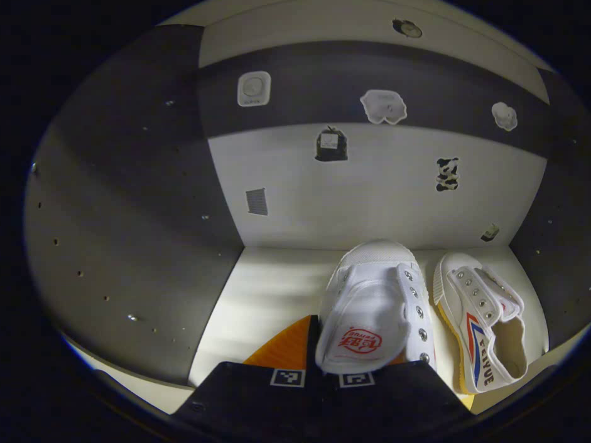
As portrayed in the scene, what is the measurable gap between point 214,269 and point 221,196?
11.2 cm

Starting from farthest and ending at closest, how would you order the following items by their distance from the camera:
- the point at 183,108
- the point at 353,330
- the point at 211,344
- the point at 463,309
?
the point at 211,344 → the point at 183,108 → the point at 463,309 → the point at 353,330

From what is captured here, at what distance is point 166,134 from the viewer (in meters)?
0.152

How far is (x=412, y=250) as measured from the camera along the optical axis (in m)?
0.268

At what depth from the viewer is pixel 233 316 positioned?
222 millimetres

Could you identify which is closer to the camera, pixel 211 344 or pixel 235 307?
pixel 211 344

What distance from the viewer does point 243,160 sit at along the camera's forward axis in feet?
0.744

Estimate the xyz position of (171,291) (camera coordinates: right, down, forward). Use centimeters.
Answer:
(-13.1, 8.0, 16.7)

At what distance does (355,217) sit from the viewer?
0.819ft

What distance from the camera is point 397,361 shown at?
6.5 centimetres

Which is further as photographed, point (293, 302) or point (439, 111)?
point (293, 302)

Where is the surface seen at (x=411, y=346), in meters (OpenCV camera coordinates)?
(0.055, 0.073, 0.070)

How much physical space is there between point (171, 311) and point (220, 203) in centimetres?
17.1

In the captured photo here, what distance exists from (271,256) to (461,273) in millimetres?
264

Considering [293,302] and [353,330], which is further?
[293,302]

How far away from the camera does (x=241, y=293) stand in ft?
0.831

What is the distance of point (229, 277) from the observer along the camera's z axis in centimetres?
28.0

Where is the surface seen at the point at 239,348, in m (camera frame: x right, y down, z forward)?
(-0.071, 0.165, 0.182)

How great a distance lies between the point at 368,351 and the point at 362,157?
0.197m

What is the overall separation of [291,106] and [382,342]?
0.231 metres

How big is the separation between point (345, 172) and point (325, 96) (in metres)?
0.099

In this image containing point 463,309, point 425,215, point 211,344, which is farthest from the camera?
point 425,215

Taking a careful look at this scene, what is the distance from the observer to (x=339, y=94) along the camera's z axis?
155mm
